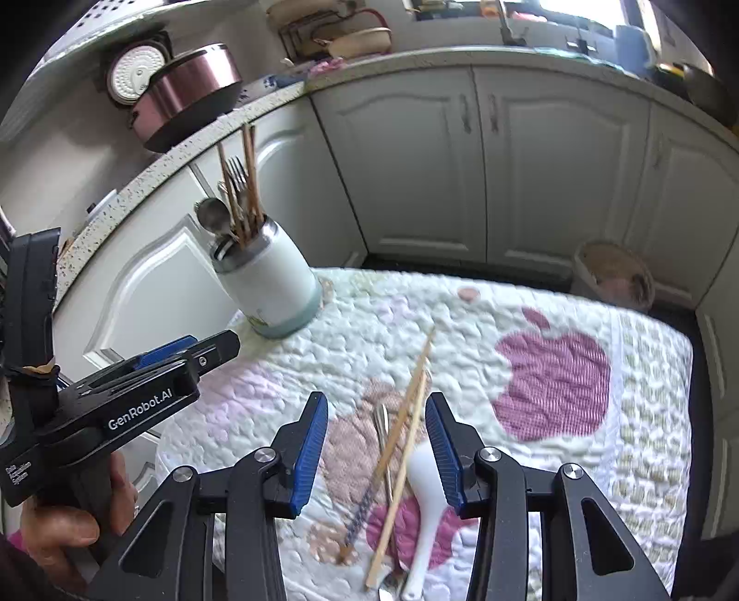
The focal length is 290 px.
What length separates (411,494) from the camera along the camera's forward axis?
0.662 ft

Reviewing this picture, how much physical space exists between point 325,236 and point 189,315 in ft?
1.645

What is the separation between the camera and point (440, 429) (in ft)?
0.311

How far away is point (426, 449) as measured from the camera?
0.719 ft

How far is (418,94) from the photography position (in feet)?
1.714

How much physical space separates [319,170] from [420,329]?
0.678m

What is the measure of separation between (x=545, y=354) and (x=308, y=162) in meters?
0.754

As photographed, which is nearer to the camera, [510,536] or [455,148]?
[510,536]

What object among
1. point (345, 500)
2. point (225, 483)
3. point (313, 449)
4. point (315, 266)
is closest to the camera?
point (225, 483)

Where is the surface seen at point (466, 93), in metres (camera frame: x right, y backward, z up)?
(0.223, -0.476, 0.554)

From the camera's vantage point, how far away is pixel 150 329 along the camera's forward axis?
0.400m

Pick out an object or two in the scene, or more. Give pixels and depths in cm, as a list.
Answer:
- utensil jar (273, 277): 28.3 cm
- white spoon (427, 490): 19.7 cm

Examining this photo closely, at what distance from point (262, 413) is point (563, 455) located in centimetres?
29.6

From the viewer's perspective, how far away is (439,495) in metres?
0.191

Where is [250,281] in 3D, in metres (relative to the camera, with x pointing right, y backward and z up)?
(-0.126, -0.274, 0.048)

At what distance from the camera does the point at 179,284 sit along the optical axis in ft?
1.460

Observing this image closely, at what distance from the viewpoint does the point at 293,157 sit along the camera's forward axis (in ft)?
2.087

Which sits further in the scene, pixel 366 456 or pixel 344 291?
pixel 344 291
